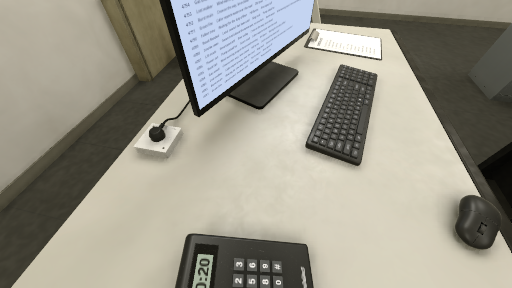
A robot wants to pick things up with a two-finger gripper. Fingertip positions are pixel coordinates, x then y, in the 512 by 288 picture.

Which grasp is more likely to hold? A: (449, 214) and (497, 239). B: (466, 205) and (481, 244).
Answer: A

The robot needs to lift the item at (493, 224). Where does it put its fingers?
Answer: [[448, 211], [499, 237]]

